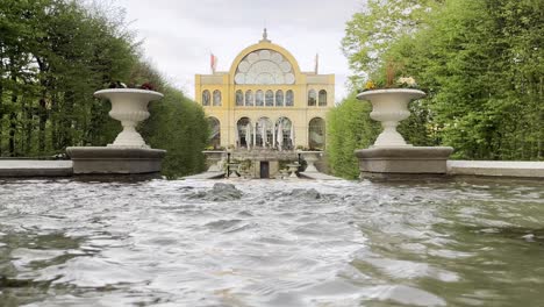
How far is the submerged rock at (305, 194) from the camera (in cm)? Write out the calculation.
Edges: (289, 192), (321, 195)
Actual span ~ 36.6 cm
Apparent span = sqrt((321 - 289)**2 + (195 - 192)**2) = 32 px
Focal length ~ 460 px
Distance from the camera = focal length * actual span / apparent span = 460 * 36.6 / 32 = 526.1 cm
